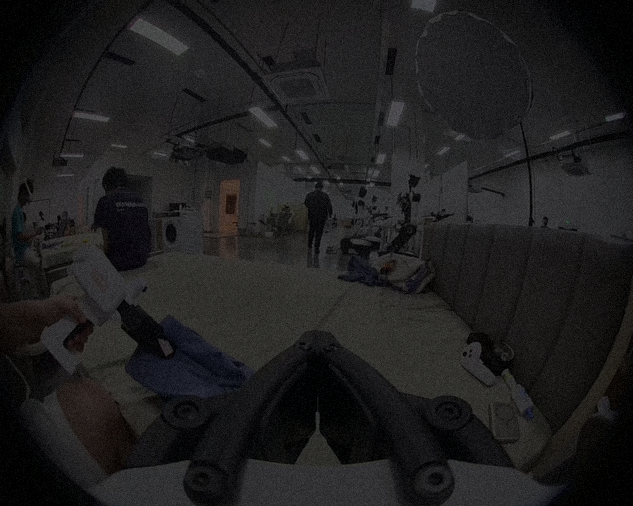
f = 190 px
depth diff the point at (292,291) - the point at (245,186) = -241.9 inches
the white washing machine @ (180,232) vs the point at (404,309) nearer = the point at (404,309)
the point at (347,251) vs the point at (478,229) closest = the point at (478,229)
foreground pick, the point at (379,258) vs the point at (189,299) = the point at (189,299)
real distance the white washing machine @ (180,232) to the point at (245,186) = 193.0 inches
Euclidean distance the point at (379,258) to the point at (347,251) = 127.6 inches
